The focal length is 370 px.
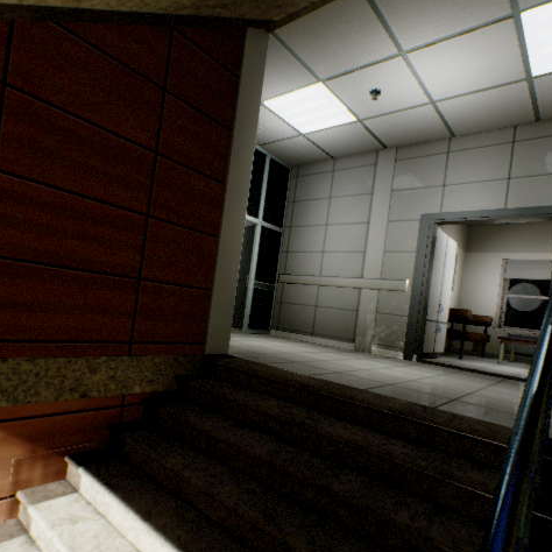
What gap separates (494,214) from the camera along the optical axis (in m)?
5.03

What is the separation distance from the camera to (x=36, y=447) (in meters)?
2.39

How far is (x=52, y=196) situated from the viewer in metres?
2.46

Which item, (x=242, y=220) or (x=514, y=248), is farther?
(x=514, y=248)

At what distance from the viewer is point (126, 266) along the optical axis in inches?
112

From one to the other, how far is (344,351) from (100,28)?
464 centimetres

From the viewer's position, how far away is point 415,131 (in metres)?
5.52

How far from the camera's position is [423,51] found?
13.1 ft

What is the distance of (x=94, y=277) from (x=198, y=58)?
2052mm

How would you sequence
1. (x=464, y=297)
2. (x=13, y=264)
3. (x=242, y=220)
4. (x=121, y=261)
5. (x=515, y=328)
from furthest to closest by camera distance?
(x=464, y=297) > (x=515, y=328) > (x=242, y=220) > (x=121, y=261) > (x=13, y=264)

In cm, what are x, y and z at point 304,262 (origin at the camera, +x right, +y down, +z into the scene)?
(53, -22, 693)

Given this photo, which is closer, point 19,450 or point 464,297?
point 19,450

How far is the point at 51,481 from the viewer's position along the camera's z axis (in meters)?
2.46

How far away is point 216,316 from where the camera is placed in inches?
138

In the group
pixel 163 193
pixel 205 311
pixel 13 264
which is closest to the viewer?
pixel 13 264

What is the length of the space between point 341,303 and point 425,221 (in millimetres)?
1817

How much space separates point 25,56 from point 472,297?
9.94 m

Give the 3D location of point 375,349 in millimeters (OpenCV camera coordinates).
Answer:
(1564, 1180, 5765)

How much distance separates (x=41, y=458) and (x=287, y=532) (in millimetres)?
1797

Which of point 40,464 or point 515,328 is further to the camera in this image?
point 515,328

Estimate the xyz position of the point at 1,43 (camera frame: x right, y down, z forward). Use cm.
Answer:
(-157, -132, 226)

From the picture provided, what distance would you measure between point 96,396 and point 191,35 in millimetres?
2981

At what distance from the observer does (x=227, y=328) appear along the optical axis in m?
3.62
